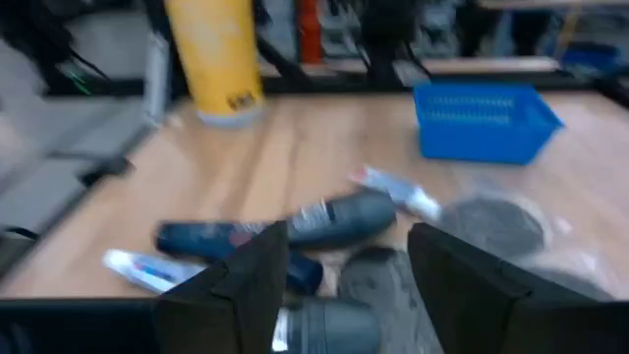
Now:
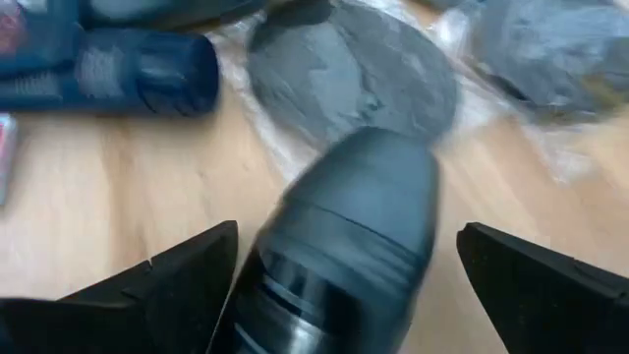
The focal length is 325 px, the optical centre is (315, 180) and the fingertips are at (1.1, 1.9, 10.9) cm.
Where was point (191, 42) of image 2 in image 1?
[312, 267]
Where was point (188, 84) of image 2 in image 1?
[304, 281]
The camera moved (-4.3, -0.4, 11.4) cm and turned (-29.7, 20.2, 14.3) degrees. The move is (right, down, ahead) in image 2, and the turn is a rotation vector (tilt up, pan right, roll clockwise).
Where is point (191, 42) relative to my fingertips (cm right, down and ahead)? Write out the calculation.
In image 1: (312, 267)
Lens distortion: small
Without the rotation = (312, 267) rotated by (29.7, -20.2, -14.3) degrees = (192, 108)
Shift in y = 108 - 42 = 66 px
Pixels from centre = 108 - 180 = -72 px
Depth = (focal length * move down - pixels from centre * move ahead) / shift = (325 * (-0.4) - (-72) * 11.4) / 66 = (-130 - (-820.8)) / 66 = 690.8 / 66 = 10.5 cm
Right of the camera = (x - centre x) * depth / focal length = (191 - 315) * 10.5 / 325 = -4.0 cm
Down from the camera = (y - centre y) * depth / focal length = (42 - 180) * 10.5 / 325 = -4.5 cm
Offset = (right, down, depth) - fingertips = (-4.0, -4.5, 10.5) - (1.1, 1.9, 10.9) = (-5.1, -6.4, -0.4) cm
Would the fingertips close on that exact spot? no
